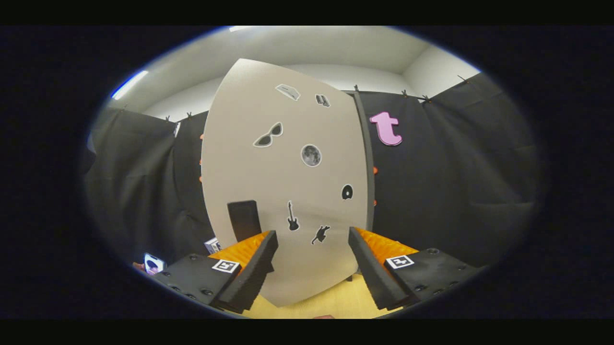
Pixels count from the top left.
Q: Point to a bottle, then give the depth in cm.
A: Bottle not found.
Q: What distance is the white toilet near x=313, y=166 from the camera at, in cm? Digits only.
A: Not in frame.
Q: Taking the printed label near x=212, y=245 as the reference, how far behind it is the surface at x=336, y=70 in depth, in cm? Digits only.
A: 84.5
